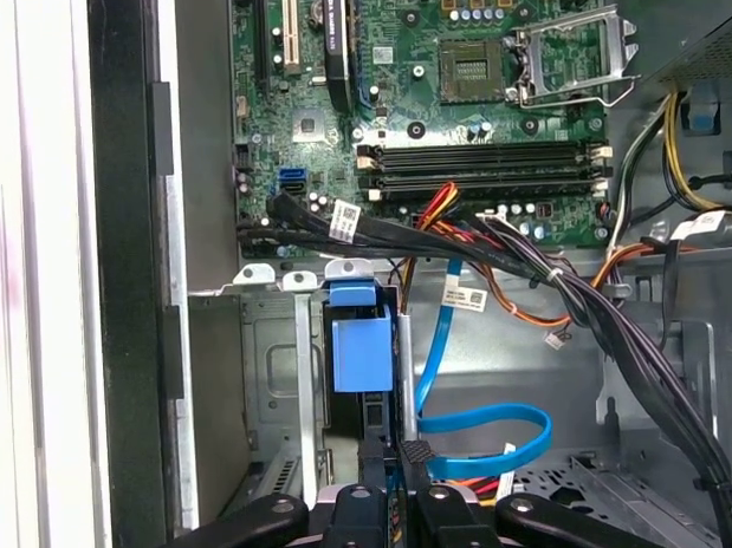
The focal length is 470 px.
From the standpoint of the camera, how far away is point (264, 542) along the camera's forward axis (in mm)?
96

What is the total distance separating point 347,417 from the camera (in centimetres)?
17.2

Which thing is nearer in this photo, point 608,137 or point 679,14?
point 679,14

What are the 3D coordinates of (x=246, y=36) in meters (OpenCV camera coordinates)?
(-0.079, -0.157, 0.310)

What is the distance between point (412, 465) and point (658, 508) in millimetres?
199

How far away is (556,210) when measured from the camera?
308 millimetres

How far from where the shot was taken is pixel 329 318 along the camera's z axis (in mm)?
169

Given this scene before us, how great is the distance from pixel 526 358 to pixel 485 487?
0.16m

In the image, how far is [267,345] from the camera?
31.9cm

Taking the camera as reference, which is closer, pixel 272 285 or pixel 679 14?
pixel 272 285

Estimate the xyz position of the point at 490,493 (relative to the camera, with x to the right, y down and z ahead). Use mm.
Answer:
(49, 87, 184)

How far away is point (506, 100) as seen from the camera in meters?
0.31

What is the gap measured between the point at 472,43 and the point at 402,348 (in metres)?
0.23

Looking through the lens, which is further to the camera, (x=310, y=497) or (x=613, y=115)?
(x=613, y=115)

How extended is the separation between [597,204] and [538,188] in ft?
0.15

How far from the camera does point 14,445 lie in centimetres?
32.5

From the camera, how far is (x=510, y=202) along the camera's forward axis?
30.3 centimetres
